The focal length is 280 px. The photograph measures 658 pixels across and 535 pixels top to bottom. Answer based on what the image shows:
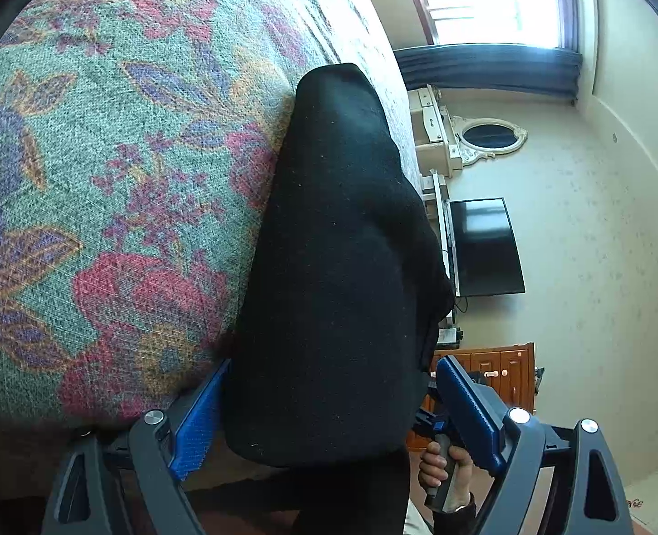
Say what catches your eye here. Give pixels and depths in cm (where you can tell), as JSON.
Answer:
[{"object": "dark television", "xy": [485, 248], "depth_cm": 182.0}, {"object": "wooden cabinet", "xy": [494, 366], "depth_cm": 138.8}, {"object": "floral bedspread", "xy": [108, 184], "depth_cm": 6.5}, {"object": "oval mirror", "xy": [490, 136]}, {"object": "black pants", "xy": [336, 270], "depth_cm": 12.4}]

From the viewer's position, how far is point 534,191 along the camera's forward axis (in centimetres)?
204.5

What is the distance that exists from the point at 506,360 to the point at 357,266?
67.68 inches

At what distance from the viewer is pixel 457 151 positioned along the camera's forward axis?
2348 mm

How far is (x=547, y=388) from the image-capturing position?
1.49 meters

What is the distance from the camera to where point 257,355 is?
10.3 cm

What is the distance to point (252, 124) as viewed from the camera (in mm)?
139

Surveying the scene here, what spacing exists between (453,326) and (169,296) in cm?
201.5

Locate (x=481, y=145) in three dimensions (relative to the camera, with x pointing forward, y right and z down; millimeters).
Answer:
(2452, 1617, -1339)

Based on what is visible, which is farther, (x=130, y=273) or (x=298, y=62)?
(x=298, y=62)

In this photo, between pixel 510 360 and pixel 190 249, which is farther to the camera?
pixel 510 360

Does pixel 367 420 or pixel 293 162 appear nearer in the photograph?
pixel 367 420

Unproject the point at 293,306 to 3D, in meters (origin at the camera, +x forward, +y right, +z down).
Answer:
(0.111, -0.014, 0.016)

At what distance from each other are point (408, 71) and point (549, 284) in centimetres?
263.0

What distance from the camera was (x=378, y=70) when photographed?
56.9 centimetres

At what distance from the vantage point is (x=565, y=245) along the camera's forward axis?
5.819 feet

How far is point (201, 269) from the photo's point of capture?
0.10 meters

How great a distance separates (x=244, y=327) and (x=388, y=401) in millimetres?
74
